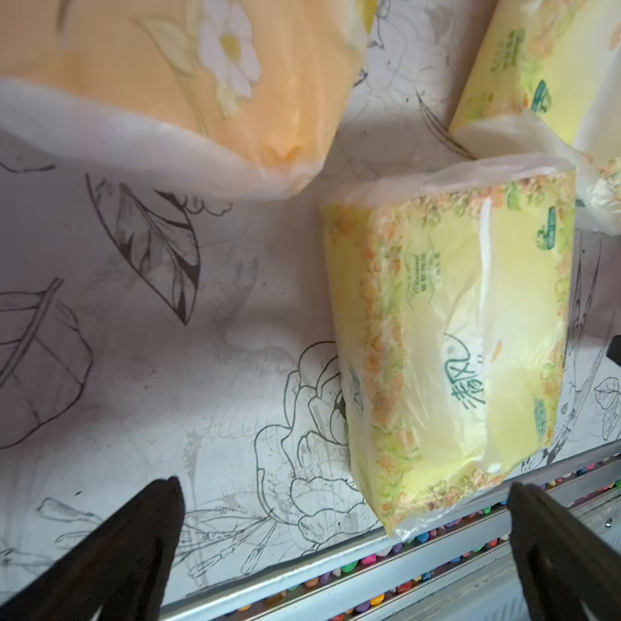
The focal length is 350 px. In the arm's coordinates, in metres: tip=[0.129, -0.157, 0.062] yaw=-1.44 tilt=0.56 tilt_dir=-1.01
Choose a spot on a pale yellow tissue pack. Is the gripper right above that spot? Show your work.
Pale yellow tissue pack: pixel (451, 247)
Where the gripper would land: (279, 406)
Offset right in the image ≈ 0.044 m
Offset up in the image ≈ 0.062 m
Image right, in the arm's axes = (cos(yaw), sin(yaw)) = (cos(-1.44), sin(-1.44)) = (0.130, -0.991)
Image up, in the arm's axes = (-sin(yaw), cos(yaw)) = (0.991, 0.130)
Move = offset right × image right + offset up × image up = 0.044 × (0.130, -0.991) + 0.062 × (0.991, 0.130) = (0.067, -0.036) m
Goal = tip + move = (0.129, -0.157) + (0.067, -0.036) = (0.196, -0.193) m
Length of the move = √(0.067² + (-0.036)²) = 0.076 m
Lined up (within 0.02 m)? 0.076 ≥ 0.02, so no
